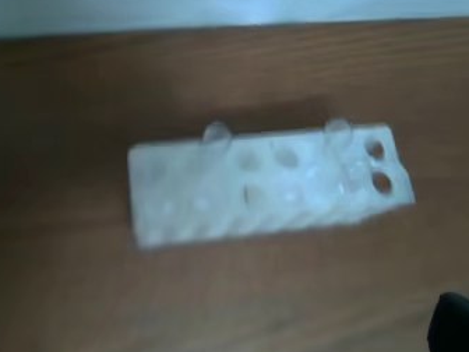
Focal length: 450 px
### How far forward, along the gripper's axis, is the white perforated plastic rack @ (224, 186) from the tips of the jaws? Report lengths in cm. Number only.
17.4

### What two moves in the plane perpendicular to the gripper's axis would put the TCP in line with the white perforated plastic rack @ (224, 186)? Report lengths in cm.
0.1 left, 7.1 down

